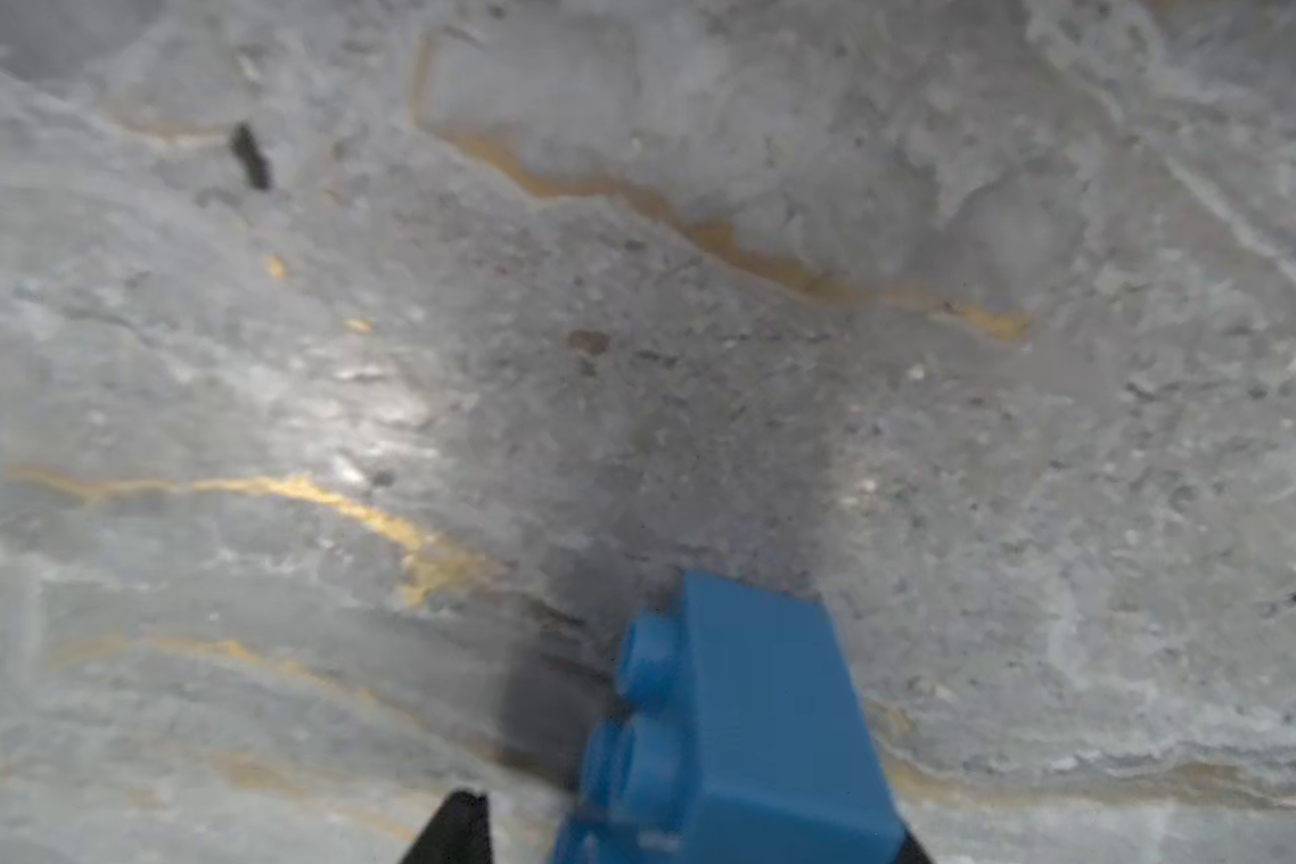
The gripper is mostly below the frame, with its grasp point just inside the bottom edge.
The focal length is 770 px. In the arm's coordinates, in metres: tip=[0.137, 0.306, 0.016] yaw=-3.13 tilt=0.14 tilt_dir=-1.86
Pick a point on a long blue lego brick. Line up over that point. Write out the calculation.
Long blue lego brick: at (723, 795)
Going straight down, the gripper lands at: (676, 836)
Error right in the picture ≈ 0.003 m
Error up in the picture ≈ 0.025 m
Picture right, in the arm's axes = (cos(yaw), sin(yaw)) = (cos(-3.13), sin(-3.13)) = (-1.000, -0.012)
Picture up, in the arm's axes = (-sin(yaw), cos(yaw)) = (0.012, -1.000)
Move = error right · picture right + error up · picture up = 0.003 · (-1.000, -0.012) + 0.025 · (0.012, -1.000) = (-0.003, -0.025) m
Target = tip + move = (0.137, 0.306) + (-0.003, -0.025) = (0.134, 0.281) m
Length of the move = √((-0.003)² + (-0.025)²) = 0.025 m
Lined up before moving (within 0.02 m)? 0.025 ≥ 0.02, so no
